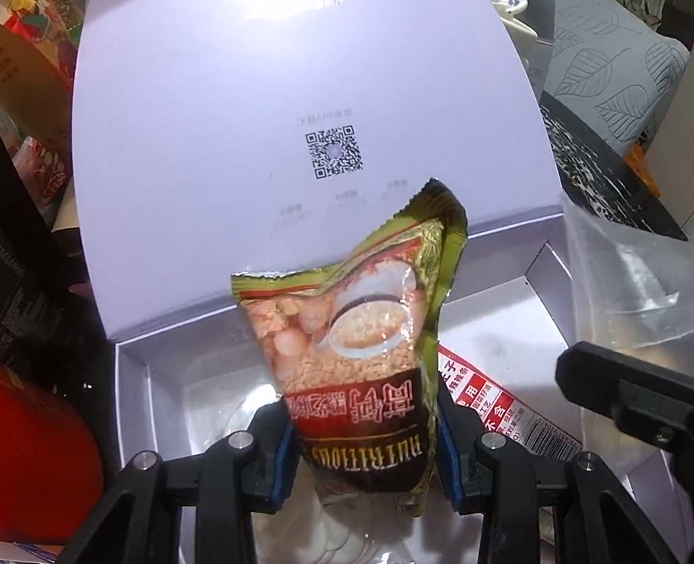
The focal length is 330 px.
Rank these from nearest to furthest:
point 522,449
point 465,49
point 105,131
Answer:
point 522,449, point 105,131, point 465,49

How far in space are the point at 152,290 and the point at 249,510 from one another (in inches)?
3.47

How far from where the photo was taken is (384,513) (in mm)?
117

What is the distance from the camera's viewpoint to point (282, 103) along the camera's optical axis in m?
0.113

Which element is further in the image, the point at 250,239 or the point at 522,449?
the point at 250,239

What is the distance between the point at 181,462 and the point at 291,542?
0.229 feet

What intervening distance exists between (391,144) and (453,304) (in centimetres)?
9.5

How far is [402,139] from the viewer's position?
122mm

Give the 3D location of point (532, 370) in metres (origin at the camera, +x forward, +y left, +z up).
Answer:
(0.153, -0.100, -0.047)

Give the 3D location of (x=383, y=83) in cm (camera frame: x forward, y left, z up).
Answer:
(11.9, -1.4, 8.2)

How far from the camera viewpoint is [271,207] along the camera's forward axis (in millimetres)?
117

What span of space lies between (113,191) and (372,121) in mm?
109

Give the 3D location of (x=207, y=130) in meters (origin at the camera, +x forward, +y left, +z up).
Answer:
(0.110, 0.054, 0.059)

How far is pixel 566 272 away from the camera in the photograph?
0.486ft

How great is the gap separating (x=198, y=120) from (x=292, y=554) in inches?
7.02

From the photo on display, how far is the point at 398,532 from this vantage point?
11.3cm

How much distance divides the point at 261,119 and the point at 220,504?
124 mm

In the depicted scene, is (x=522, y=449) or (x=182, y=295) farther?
(x=182, y=295)

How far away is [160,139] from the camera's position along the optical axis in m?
0.107

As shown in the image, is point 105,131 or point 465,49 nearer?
point 105,131

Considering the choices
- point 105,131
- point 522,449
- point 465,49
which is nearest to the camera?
point 522,449

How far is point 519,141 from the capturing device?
131 millimetres

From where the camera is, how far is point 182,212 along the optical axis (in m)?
0.112
